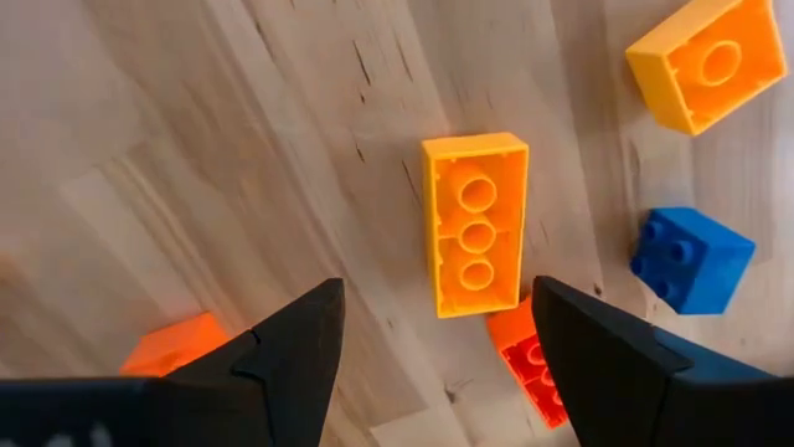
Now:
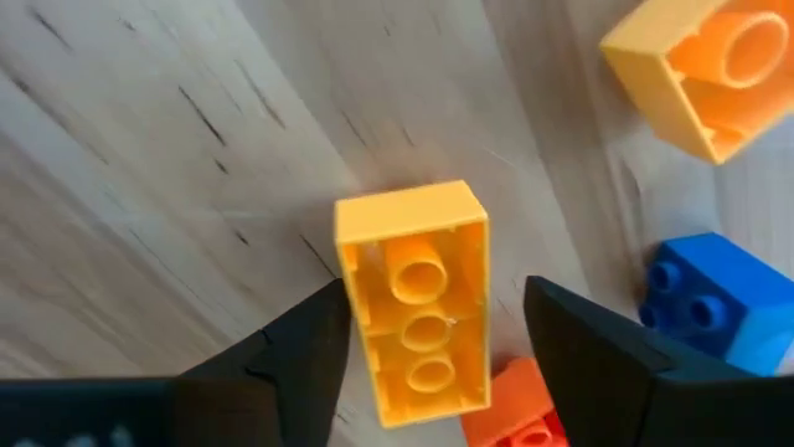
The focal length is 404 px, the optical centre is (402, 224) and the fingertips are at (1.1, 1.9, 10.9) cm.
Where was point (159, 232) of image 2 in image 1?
[306, 142]
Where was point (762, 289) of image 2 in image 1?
[719, 234]
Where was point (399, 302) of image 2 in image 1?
[462, 209]
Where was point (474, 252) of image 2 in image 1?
[517, 175]
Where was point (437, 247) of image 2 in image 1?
[492, 170]
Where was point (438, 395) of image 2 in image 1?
[479, 293]
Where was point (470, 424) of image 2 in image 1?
[493, 327]
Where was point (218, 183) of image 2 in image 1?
[357, 110]
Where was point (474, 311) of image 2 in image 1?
[513, 225]
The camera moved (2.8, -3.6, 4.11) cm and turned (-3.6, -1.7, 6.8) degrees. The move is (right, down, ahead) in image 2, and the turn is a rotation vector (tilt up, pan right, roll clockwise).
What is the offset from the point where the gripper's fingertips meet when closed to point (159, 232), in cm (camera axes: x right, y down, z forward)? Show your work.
In image 1: (306, 142)
Lens distortion: small
Corrected for the turn = (306, 142) rotated by (3.6, 1.7, -6.8) degrees = (307, 127)
Shift in x = 307 - 159 = 148 px
Pixels from centre = 307 - 402 = -95 px
Depth = (focal length * move right - pixels from centre * move ahead) / shift = (404 * 2.8 - (-95) * 4.11) / 148 = (1131.2 - (-390.45)) / 148 = 1521.65 / 148 = 10.3 cm
Right of the camera = (x - centre x) * depth / focal length = (159 - 402) * 10.3 / 404 = -6.2 cm
Down from the camera = (y - centre y) * depth / focal length = (232 - 224) * 10.3 / 404 = 0.2 cm
Offset = (right, down, depth) - fingertips = (-6.2, 0.2, 10.3) - (1.1, 1.9, 10.9) = (-7.3, -1.7, -0.6) cm
Is that point where the fingertips would close? no
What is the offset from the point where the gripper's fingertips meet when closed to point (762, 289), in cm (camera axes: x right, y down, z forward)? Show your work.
In image 1: (719, 234)
Lens distortion: small
Corrected for the turn = (719, 234) rotated by (3.6, 1.7, -6.8) degrees = (737, 169)
Shift in y = 169 - 289 = -120 px
Pixels from centre = 169 - 224 = -55 px
Depth = (focal length * move down - pixels from centre * move ahead) / shift = (404 * (-3.6) - (-55) * 4.11) / (-120) = (-1454.4 - (-226.05)) / (-120) = -1228.35 / (-120) = 10.2 cm
Right of the camera = (x - centre x) * depth / focal length = (762 - 402) * 10.2 / 404 = 9.1 cm
Down from the camera = (y - centre y) * depth / focal length = (289 - 224) * 10.2 / 404 = 1.6 cm
Offset = (right, down, depth) - fingertips = (9.1, 1.6, 10.2) - (1.1, 1.9, 10.9) = (8.0, -0.3, -0.7) cm
Is that point where the fingertips would close? no
